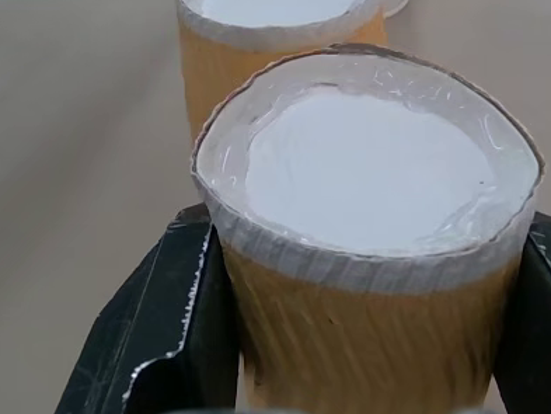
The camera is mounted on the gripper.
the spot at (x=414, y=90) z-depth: 92 millimetres
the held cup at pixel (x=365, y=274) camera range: 64 millimetres
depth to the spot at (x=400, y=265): 63 millimetres
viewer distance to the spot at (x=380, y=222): 70 millimetres
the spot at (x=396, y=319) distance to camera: 66 millimetres
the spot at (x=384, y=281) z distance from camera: 64 millimetres
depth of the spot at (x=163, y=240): 80 millimetres
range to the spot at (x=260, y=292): 72 millimetres
